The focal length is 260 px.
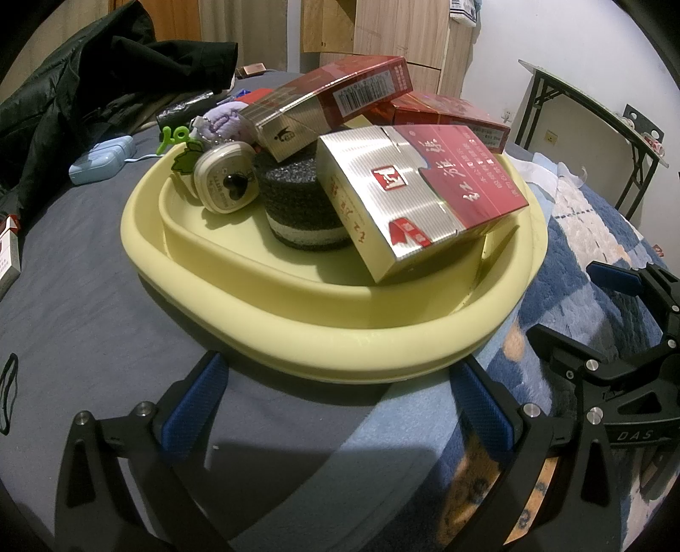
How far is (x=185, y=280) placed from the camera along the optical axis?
0.08 metres

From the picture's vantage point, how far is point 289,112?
94mm

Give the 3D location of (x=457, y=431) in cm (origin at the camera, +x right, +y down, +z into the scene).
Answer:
(5.1, 6.2, 8.6)

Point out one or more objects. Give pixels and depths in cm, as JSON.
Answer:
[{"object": "tray", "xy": [322, 352], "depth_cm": 7.2}, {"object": "cigarette pack", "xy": [420, 191], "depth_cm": 8.2}]

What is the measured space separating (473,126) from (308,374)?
0.16 m

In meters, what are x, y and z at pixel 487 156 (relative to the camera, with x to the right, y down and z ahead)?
(0.075, -0.062, 0.103)

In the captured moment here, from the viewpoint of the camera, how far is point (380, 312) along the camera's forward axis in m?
0.09

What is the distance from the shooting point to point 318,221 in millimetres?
121

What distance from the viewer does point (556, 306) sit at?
0.12 metres

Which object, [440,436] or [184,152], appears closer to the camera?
[440,436]

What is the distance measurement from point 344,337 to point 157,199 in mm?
150

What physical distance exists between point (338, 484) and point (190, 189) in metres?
0.19

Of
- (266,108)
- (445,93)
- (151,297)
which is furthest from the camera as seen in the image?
(445,93)

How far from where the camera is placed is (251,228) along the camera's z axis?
15.1 cm

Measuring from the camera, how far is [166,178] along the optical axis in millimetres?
143

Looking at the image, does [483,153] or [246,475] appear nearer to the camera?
[246,475]

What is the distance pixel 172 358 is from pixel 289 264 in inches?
3.05

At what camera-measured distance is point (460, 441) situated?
8.4 cm
